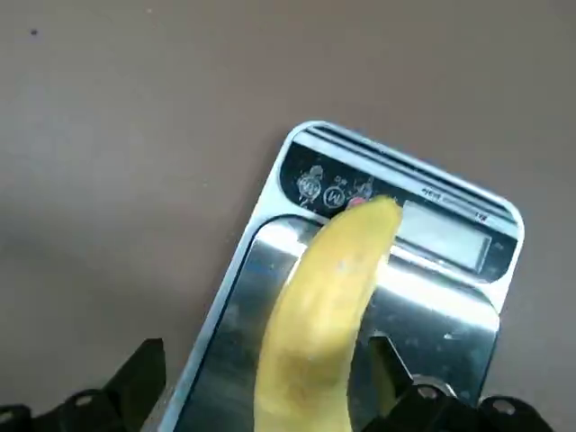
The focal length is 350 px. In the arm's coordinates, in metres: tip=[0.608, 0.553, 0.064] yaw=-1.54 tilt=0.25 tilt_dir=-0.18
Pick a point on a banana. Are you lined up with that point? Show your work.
Banana: pixel (326, 310)
Where the gripper would land: (270, 339)
Error right in the image ≈ 0.023 m
Error up in the image ≈ 0.014 m
Image right, in the arm's axes = (cos(yaw), sin(yaw)) = (cos(-1.54), sin(-1.54)) = (0.031, -1.000)
Image up, in the arm's axes = (-sin(yaw), cos(yaw)) = (1.000, 0.031)
Move = error right × image right + error up × image up = 0.023 × (0.031, -1.000) + 0.014 × (1.000, 0.031) = (0.015, -0.023) m
New position = tip + move = (0.608, 0.553) + (0.015, -0.023) = (0.623, 0.530) m
Length of the move = √(0.015² + (-0.023)²) = 0.027 m
Lined up (within 0.02 m)? 0.027 ≥ 0.02, so no
